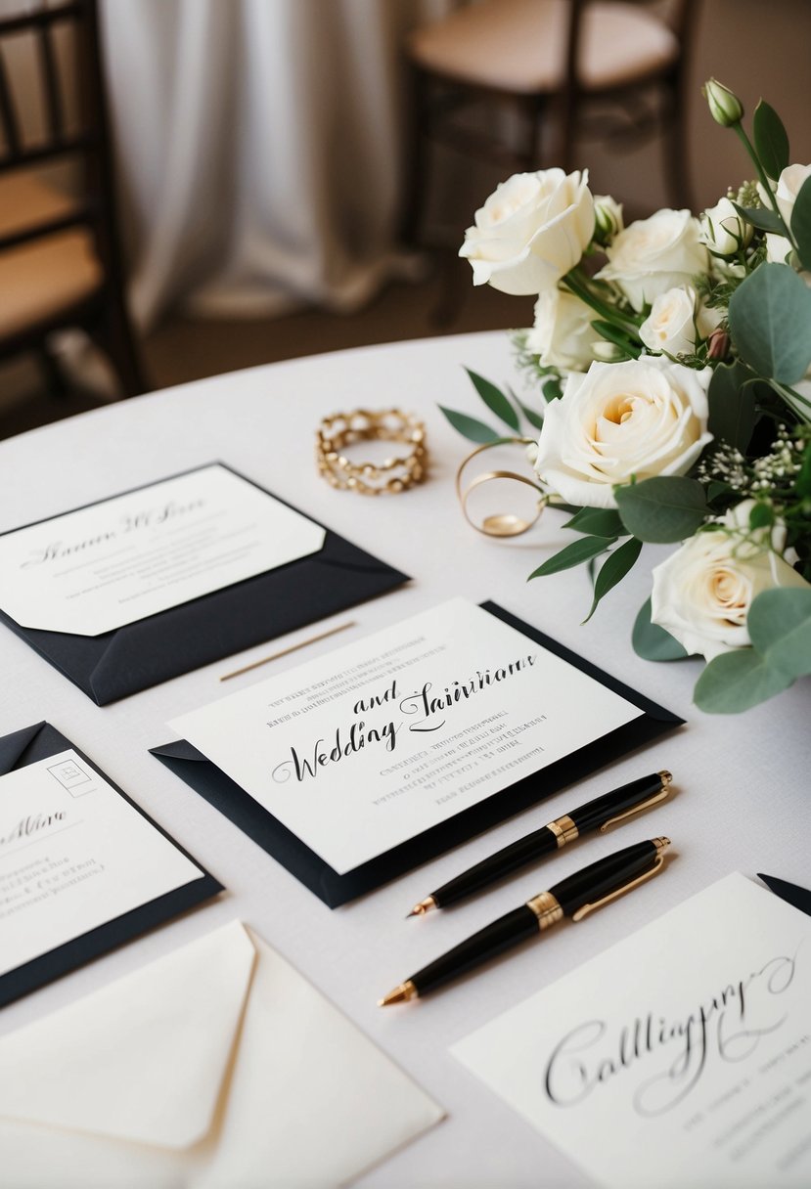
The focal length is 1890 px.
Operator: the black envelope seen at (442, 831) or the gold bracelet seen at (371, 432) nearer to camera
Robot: the black envelope
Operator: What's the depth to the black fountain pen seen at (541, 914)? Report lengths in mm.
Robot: around 682 mm
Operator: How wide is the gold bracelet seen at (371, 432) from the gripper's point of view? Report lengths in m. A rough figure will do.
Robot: around 0.06 m
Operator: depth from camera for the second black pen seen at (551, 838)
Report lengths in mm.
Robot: around 711 mm
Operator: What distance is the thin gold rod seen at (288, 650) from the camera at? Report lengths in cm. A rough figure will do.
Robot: around 82 cm
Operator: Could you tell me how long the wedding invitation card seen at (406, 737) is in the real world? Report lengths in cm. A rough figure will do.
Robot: around 19 cm
